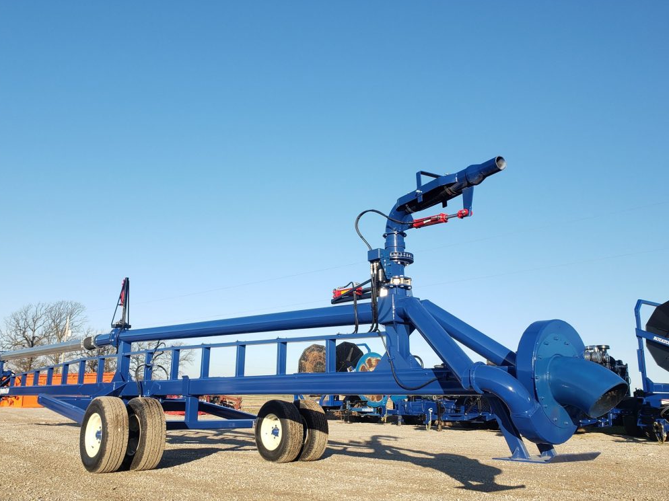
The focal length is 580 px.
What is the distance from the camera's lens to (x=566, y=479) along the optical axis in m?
8.40

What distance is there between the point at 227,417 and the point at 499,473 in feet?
17.0

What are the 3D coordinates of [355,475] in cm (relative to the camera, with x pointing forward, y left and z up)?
(824, -29, -319)

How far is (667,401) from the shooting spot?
51.9 ft

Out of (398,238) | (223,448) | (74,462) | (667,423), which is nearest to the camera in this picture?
(398,238)

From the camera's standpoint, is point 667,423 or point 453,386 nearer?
point 453,386

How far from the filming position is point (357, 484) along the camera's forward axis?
753cm

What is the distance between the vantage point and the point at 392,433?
17.2 metres

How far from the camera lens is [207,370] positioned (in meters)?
9.09

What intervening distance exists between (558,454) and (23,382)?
12.4m

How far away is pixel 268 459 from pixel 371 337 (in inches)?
153

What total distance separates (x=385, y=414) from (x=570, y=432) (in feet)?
53.7

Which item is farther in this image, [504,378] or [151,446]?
[151,446]

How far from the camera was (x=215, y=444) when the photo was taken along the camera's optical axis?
41.2ft

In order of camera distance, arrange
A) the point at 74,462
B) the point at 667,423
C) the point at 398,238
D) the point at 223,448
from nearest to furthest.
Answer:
the point at 398,238 → the point at 74,462 → the point at 223,448 → the point at 667,423

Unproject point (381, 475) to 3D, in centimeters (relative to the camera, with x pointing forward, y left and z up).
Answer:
(834, -66, -322)

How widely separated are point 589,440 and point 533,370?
1252 cm

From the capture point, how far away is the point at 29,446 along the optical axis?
11.0 m

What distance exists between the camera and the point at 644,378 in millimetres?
15894

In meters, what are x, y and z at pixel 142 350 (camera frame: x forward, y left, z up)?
(9.81, 3.31, -1.72)

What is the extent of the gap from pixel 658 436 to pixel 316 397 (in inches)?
491

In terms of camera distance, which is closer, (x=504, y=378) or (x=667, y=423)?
(x=504, y=378)

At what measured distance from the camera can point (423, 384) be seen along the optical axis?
6.24 meters
